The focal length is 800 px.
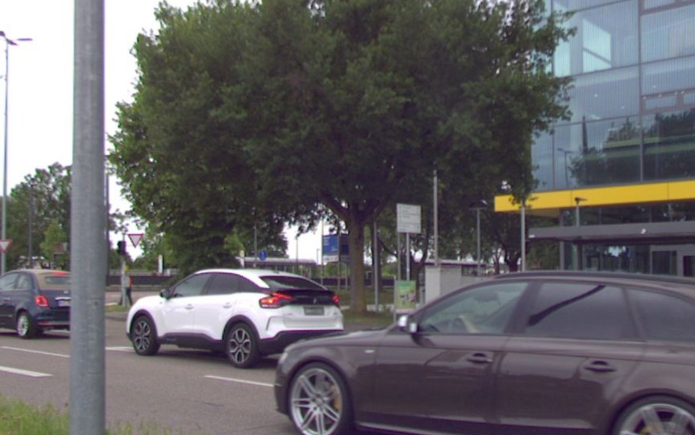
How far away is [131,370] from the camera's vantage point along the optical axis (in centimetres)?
1200

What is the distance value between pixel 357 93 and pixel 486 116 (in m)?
3.77

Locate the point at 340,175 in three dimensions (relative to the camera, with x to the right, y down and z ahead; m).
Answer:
(-0.19, -1.22, 24.28)

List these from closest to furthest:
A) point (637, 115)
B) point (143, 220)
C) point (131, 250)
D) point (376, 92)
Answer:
1. point (376, 92)
2. point (637, 115)
3. point (131, 250)
4. point (143, 220)

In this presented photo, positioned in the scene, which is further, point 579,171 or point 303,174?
point 579,171

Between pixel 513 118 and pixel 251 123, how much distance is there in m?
7.43

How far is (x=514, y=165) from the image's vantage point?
77.7 ft

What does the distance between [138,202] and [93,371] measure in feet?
112

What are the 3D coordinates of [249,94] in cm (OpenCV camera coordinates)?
(-268, -328, 2247)

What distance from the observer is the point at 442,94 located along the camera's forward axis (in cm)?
2496

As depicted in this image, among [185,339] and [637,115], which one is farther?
[637,115]

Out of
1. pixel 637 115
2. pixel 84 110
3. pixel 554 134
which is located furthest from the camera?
pixel 637 115

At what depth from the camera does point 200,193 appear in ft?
92.1

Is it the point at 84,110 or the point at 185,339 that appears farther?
the point at 185,339

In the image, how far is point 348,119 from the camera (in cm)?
2134

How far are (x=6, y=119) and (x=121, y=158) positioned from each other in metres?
7.65

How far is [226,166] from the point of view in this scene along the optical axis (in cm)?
2886

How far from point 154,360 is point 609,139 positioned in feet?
130

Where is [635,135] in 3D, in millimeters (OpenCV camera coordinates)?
(17033, -4726, 47019)

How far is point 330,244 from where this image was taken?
205 feet

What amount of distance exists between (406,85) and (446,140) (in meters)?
1.82

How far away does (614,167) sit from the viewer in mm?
47859

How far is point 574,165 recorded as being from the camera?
52.4 metres
